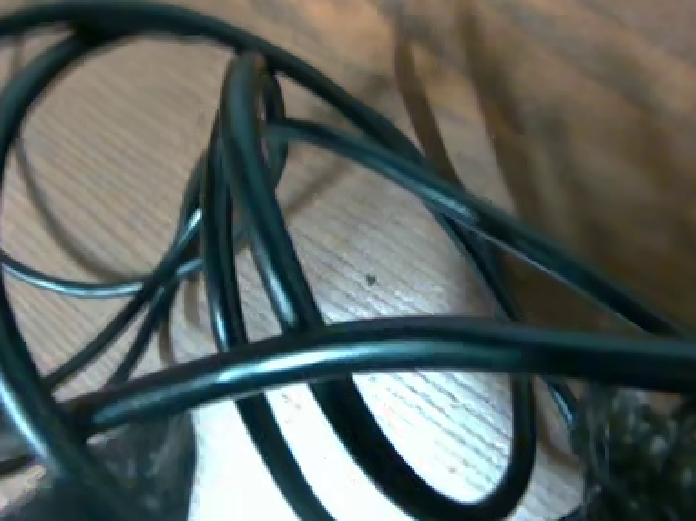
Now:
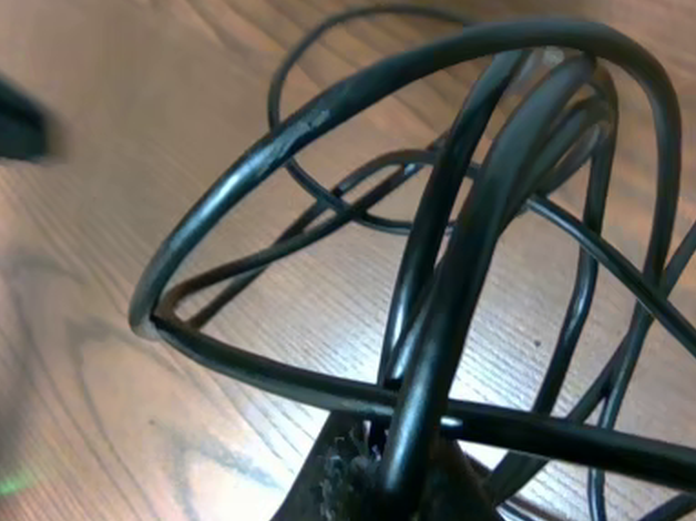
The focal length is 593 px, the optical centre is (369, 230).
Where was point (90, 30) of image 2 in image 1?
out of view
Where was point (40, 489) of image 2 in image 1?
out of view
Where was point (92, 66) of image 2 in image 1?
out of view
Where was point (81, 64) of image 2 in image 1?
out of view
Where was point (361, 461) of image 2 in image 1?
on the gripper
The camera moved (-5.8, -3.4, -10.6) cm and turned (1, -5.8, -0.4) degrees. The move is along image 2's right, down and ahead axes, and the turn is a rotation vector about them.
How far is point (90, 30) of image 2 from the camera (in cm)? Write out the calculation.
In image 1: out of view, so can't triangulate
Depth ≈ 41.7 cm
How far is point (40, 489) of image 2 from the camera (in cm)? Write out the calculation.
In image 1: out of view, so can't triangulate
Depth ≈ 39.0 cm
